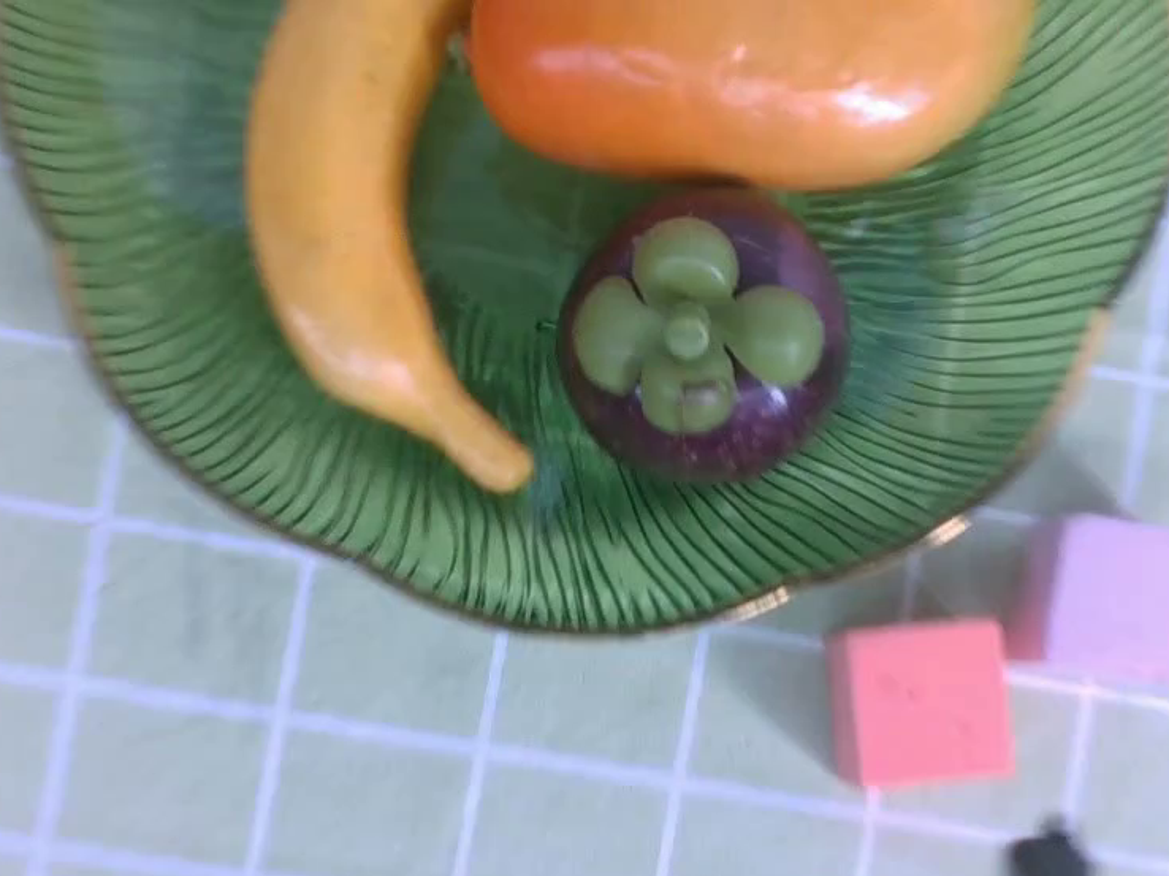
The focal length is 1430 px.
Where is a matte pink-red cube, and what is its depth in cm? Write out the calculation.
Location: (917, 675)
Opposite edges: (834, 710), (1006, 696)
Span in pixels = √((1006 − 834)² + (710 − 696)²) = 173 px
Real span ≈ 3.8 cm
Depth = focal length × real span ÷ span in pixels = 1430 × 3.8 ÷ 173 = 31.4 cm
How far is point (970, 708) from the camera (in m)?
0.314
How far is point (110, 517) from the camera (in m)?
0.341
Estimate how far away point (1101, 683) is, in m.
0.350
